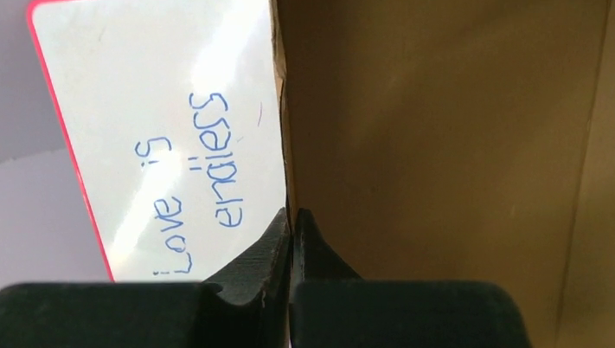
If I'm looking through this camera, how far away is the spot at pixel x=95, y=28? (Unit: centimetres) 43.1 cm
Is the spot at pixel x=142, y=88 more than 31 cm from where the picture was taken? yes
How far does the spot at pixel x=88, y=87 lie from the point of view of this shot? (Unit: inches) 18.0 in
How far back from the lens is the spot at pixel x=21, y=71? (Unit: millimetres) 500 mm
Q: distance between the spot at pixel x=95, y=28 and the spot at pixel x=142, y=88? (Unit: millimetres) 83 mm
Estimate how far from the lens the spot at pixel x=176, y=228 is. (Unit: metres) 0.515 m
